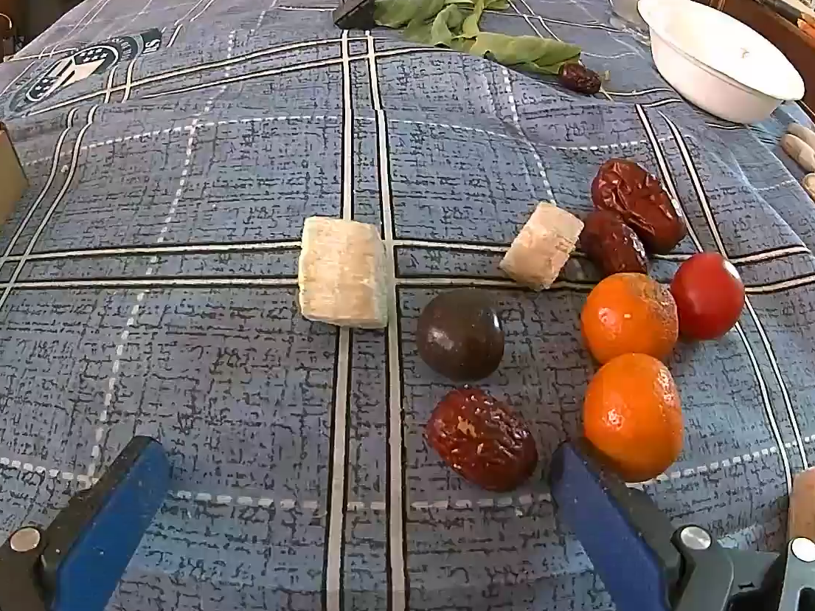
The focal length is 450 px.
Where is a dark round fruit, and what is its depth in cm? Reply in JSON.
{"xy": [459, 328], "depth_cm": 11.9}
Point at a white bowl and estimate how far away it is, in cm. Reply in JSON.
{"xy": [701, 72], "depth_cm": 21.4}
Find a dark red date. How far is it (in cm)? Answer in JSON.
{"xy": [471, 429], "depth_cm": 10.1}
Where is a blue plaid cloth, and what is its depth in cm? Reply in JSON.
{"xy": [324, 598], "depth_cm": 9.1}
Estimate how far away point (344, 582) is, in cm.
9.3
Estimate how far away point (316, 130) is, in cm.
18.7
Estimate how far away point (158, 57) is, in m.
0.258
